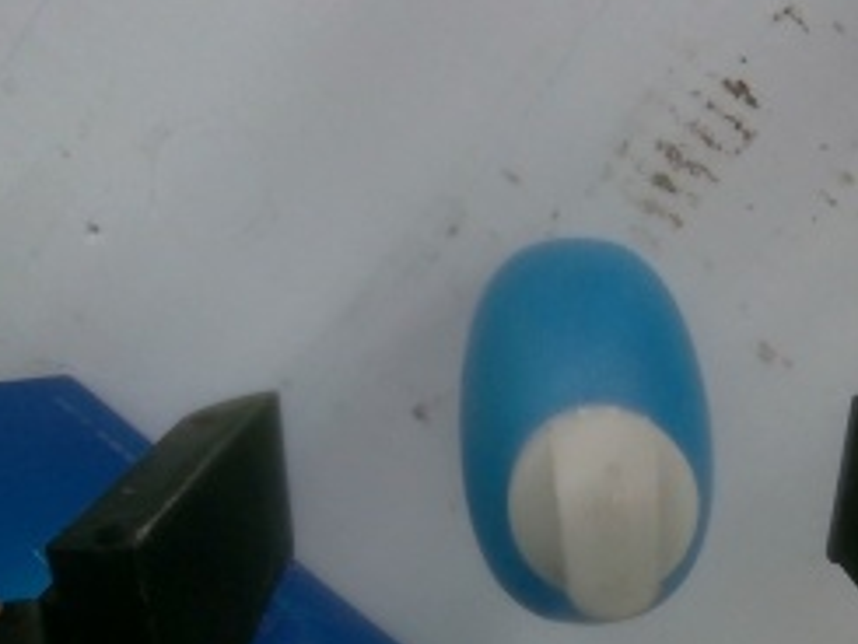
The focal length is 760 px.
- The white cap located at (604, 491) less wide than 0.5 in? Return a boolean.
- false
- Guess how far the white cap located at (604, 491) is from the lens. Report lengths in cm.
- 12.4 cm
